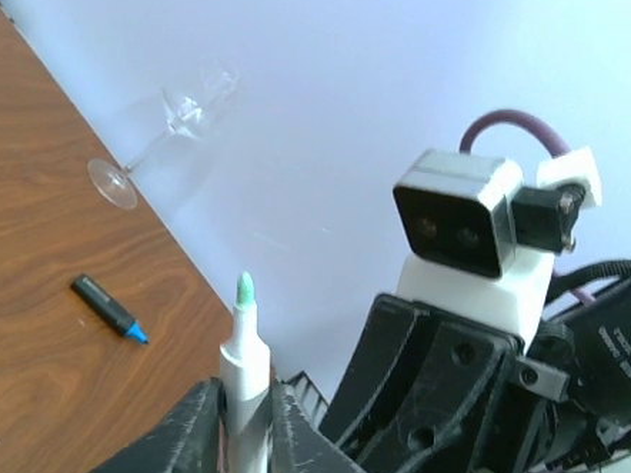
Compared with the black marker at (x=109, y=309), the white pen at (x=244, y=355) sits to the right in the photo.
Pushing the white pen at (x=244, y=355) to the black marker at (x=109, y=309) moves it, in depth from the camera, farther
